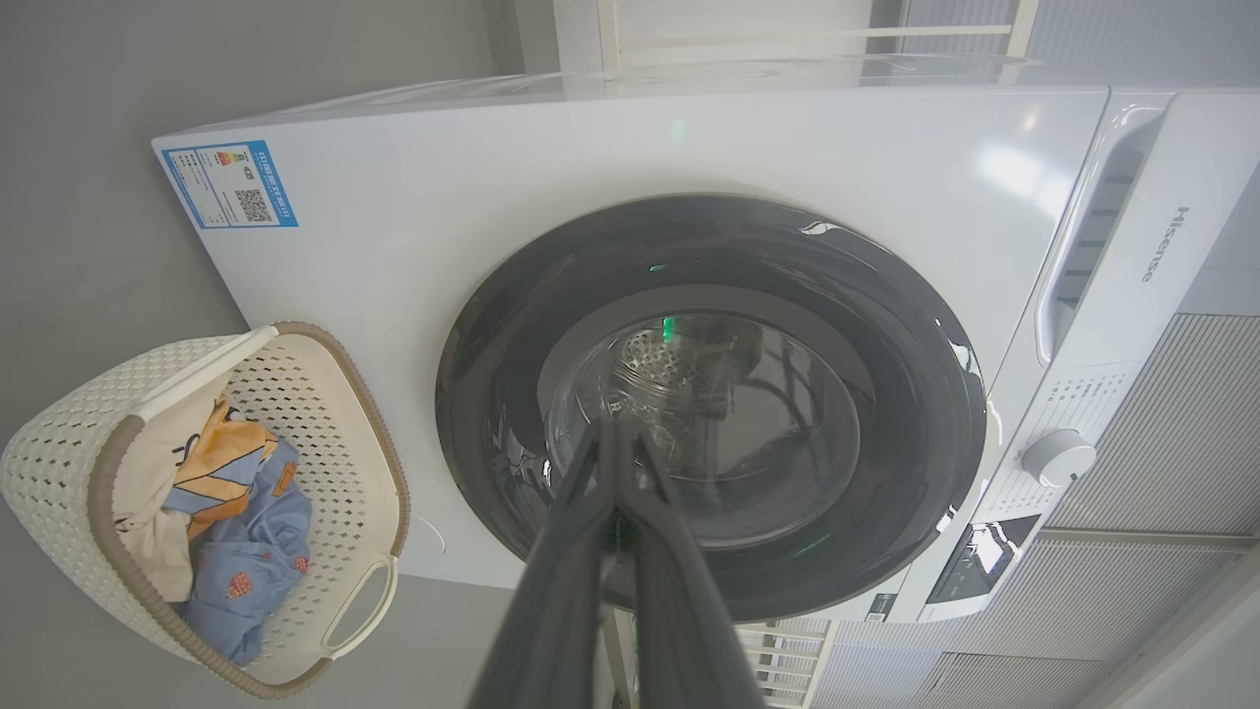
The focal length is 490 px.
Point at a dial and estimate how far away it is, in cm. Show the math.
Position in the image: (1059, 457)
Endpoints: (1034, 479), (1082, 435)
Apparent size = sqrt((1082 - 1034)^2 + (479 - 435)^2) = 65 px
True size ≈ 5.1 cm
Depth = focal length * true size / apparent size = 490 * 5.1 / 65 = 38.4 cm
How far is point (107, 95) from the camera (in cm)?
34.0
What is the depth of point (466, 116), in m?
0.318
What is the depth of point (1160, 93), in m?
0.255
